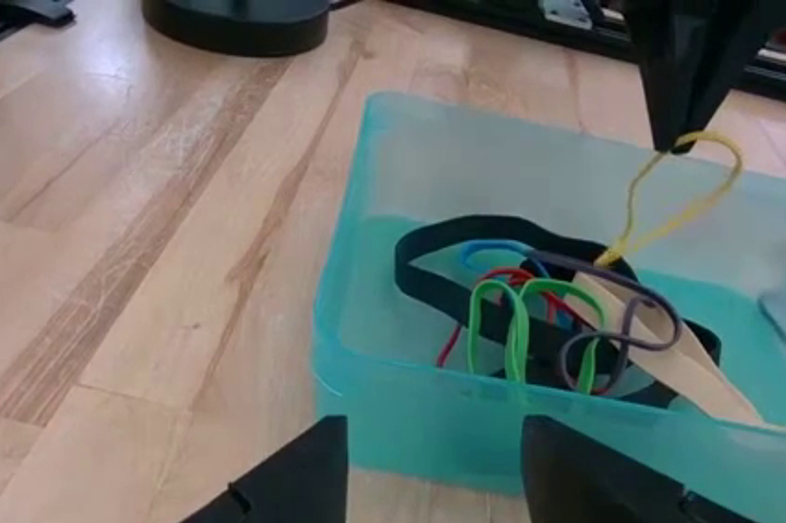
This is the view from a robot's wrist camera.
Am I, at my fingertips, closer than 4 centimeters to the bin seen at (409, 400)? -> No.
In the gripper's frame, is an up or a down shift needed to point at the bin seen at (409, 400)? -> Down.
